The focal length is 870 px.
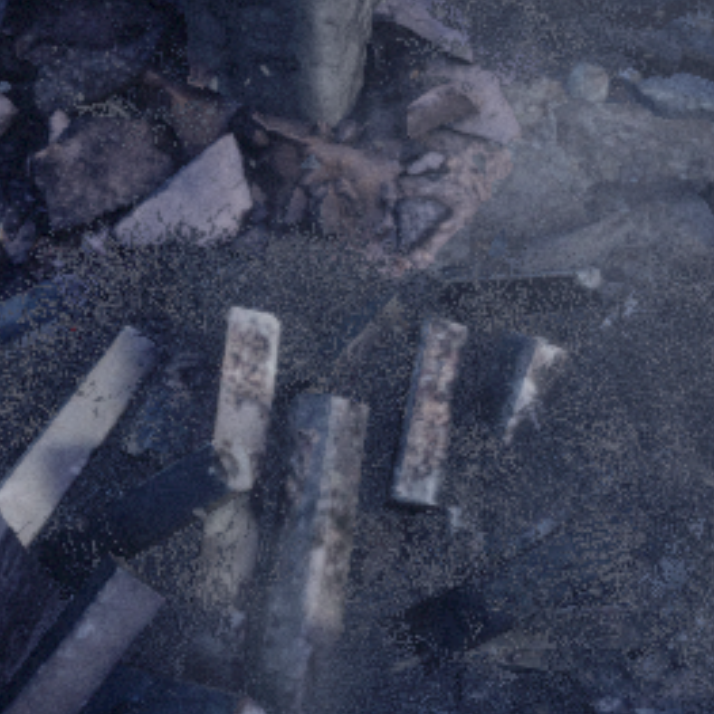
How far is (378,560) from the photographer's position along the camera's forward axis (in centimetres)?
338

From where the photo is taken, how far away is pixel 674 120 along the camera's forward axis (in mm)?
5248

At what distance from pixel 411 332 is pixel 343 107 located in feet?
5.16

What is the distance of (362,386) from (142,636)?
130cm

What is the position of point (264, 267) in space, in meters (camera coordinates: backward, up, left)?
(-4.16, 0.41, 0.43)

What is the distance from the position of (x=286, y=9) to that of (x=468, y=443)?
2.36 metres

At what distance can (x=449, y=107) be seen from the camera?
16.1 ft

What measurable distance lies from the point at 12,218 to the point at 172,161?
0.87 m

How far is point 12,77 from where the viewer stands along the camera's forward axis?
502cm

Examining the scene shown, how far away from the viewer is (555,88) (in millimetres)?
5240

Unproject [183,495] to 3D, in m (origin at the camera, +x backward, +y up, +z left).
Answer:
(-3.06, -0.50, 0.61)

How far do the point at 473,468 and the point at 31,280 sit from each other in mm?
2210

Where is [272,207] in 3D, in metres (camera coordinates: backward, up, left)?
(-4.69, 0.78, 0.44)

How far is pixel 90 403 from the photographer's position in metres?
3.55

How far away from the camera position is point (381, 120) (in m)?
4.96

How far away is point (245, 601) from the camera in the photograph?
3213mm

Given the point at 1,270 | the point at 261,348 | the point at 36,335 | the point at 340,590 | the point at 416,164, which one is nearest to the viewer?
the point at 340,590

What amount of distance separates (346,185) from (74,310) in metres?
1.50

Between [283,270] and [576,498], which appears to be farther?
[283,270]

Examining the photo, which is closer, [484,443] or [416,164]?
[484,443]

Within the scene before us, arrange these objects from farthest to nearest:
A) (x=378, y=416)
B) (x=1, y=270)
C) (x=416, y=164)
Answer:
1. (x=416, y=164)
2. (x=1, y=270)
3. (x=378, y=416)

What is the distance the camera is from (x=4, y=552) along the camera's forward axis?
271cm
